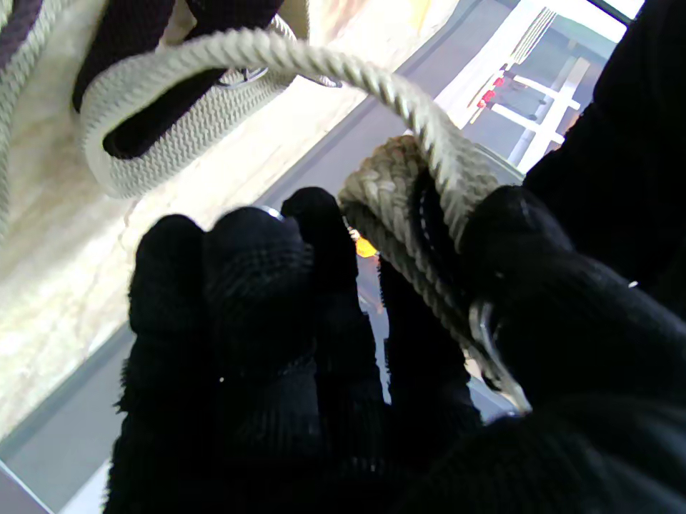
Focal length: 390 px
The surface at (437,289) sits 3.9 inches from the camera.
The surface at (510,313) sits 2.8 inches from the camera.
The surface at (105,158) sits 7.0 inches from the camera.
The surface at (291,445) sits 2.8 inches from the camera.
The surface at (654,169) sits 5.3 inches from the camera.
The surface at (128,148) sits 7.1 inches from the camera.
